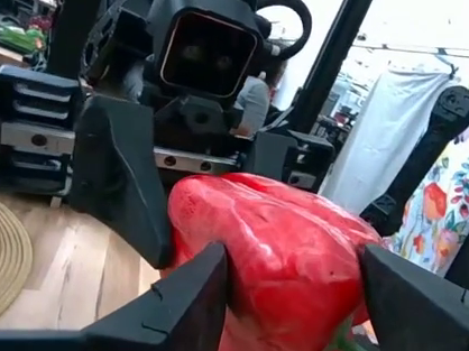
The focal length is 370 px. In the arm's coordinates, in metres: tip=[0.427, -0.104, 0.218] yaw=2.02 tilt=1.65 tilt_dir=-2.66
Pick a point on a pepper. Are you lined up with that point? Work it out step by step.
Pepper: at (277, 262)
Spot straight below the gripper: (301, 261)
Gap right in the picture: about -0.011 m
Gap up in the picture: about -0.015 m
Picture right, in the arm's axes = (cos(yaw), sin(yaw)) = (cos(2.02), sin(2.02)) = (-0.434, 0.901)
Picture up, in the arm's axes = (-sin(yaw), cos(yaw)) = (-0.901, -0.434)
Move = gap right * picture right + gap up * picture up = -0.011 * (-0.434, 0.901) + (-0.015) * (-0.901, -0.434) = (0.018, -0.003) m
Target = tip + move = (0.427, -0.104) + (0.018, -0.003) = (0.445, -0.107) m
Distance to move = sqrt(0.018^2 + (-0.003)^2) = 0.018 m
Lined up (within 0.02 m)? 0.018 < 0.02, so yes
